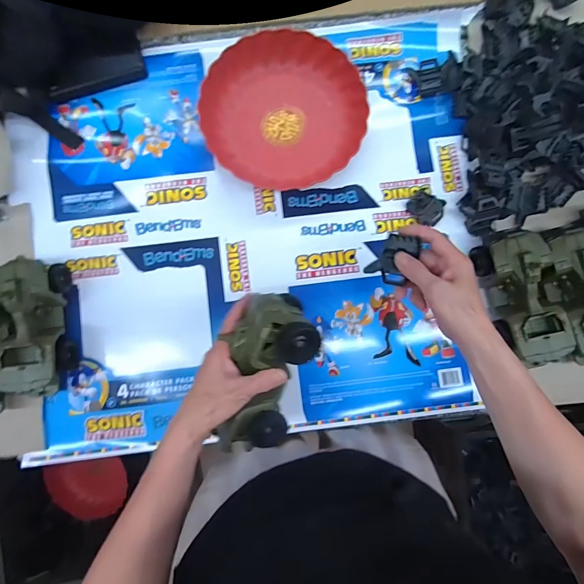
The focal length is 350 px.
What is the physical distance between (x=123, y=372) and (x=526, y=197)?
654mm

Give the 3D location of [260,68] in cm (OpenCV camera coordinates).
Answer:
(-4.9, -34.8, 54.9)

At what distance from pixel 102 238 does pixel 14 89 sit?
0.825 ft

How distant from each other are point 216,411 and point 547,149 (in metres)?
0.556

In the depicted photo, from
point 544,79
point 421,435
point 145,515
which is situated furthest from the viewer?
point 421,435

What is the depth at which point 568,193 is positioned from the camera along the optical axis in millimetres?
526

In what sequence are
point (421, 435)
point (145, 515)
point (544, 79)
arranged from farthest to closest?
point (421, 435)
point (544, 79)
point (145, 515)

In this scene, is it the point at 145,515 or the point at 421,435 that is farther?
the point at 421,435

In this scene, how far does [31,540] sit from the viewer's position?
956mm

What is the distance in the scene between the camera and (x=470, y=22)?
1.847 feet

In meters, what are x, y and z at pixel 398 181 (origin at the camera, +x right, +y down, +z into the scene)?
(0.168, -0.174, 0.555)

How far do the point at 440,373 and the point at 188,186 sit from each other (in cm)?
48.2

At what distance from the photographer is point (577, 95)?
47.8cm

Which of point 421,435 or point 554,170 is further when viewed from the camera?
point 421,435

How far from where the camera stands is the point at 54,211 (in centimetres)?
54.7

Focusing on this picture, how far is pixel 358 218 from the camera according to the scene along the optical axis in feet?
1.796

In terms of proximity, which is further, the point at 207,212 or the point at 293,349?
the point at 207,212

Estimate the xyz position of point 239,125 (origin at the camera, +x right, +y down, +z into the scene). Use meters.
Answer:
(-0.081, -0.259, 0.547)

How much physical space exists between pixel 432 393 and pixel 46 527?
3.776ft

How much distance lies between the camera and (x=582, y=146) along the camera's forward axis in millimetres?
500

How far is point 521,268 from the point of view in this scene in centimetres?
47.1

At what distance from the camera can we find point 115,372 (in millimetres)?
529

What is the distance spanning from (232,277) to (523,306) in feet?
1.366
